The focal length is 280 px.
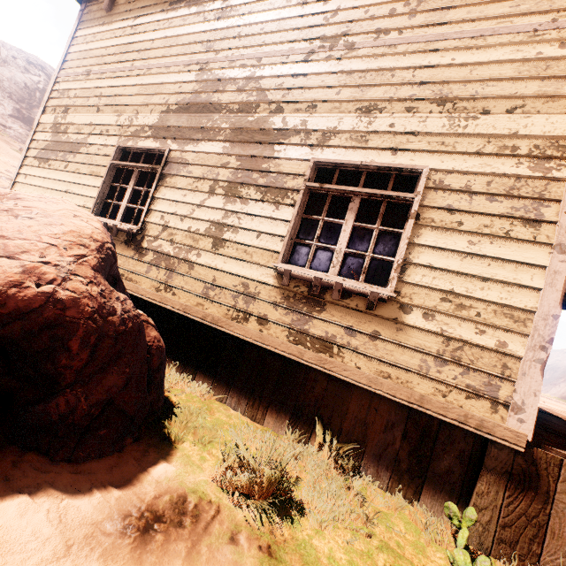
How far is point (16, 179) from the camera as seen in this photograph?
21.6 ft

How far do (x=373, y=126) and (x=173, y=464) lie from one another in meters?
4.06

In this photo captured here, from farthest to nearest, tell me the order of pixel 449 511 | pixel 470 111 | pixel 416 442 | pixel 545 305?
1. pixel 470 111
2. pixel 416 442
3. pixel 545 305
4. pixel 449 511

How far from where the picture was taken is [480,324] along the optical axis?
2.68 m

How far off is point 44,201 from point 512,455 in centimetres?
468

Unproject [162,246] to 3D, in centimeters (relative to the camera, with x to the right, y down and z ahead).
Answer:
(-189, -57, 442)

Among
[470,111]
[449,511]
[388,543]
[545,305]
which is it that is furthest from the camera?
[470,111]

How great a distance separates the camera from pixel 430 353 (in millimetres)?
2770

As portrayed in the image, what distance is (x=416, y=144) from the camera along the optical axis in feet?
10.6

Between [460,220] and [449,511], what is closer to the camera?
[449,511]

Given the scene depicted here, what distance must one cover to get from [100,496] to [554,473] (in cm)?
335

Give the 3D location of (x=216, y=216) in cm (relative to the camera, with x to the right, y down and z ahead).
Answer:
(-97, -97, 413)

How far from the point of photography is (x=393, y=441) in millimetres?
2850

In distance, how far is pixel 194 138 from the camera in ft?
15.1

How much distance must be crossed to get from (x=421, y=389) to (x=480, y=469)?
30.0 inches

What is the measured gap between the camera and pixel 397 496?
257 centimetres

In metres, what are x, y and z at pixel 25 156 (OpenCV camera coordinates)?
(-6.05, -2.98, 6.64)

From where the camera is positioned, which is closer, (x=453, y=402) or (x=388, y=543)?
(x=388, y=543)

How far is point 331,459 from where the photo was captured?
9.38ft

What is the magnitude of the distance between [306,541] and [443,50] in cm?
498

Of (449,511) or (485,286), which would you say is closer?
(449,511)

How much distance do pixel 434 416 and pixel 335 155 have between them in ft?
10.1

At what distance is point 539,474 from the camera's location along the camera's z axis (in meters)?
2.31
